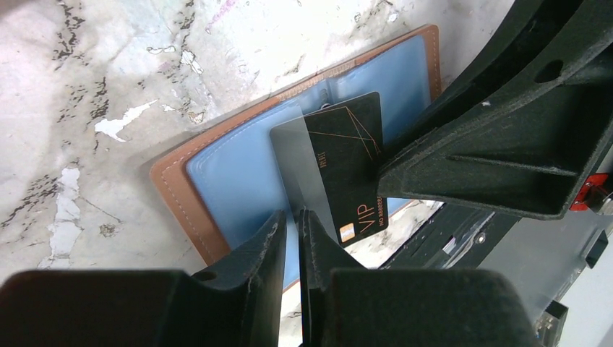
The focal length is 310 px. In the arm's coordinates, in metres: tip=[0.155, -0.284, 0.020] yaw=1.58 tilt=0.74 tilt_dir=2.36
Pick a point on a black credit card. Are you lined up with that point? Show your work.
Black credit card: pixel (345, 130)
Going straight down, the gripper lands at: (283, 208)
Gap right in the image ≈ 0.026 m
Gap up in the image ≈ 0.039 m
Image right, in the arm's axes = (cos(yaw), sin(yaw)) = (cos(1.58), sin(1.58)) = (-0.009, 1.000)
Image up, in the arm's axes = (-sin(yaw), cos(yaw)) = (-1.000, -0.009)
Move = gap right × image right + gap up × image up = 0.026 × (-0.009, 1.000) + 0.039 × (-1.000, -0.009) = (-0.039, 0.026) m
Goal = tip + move = (0.155, -0.284) + (-0.039, 0.026) = (0.116, -0.258) m
Length of the move = √((-0.039)² + 0.026²) = 0.047 m
Lined up (within 0.02 m)? 0.047 ≥ 0.02, so no
